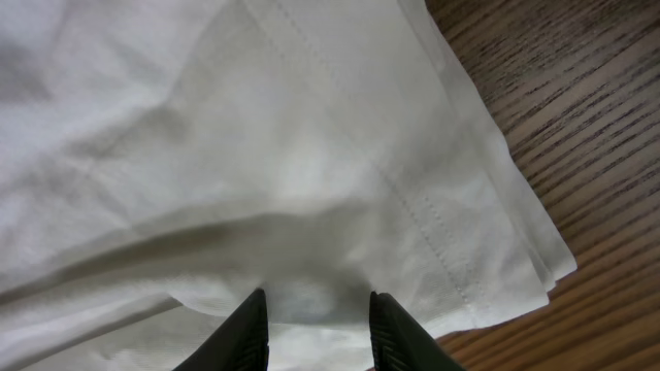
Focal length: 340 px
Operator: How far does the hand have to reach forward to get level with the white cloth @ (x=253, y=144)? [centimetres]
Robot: About 2.4 centimetres along the axis.
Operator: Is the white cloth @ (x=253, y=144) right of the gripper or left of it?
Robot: left
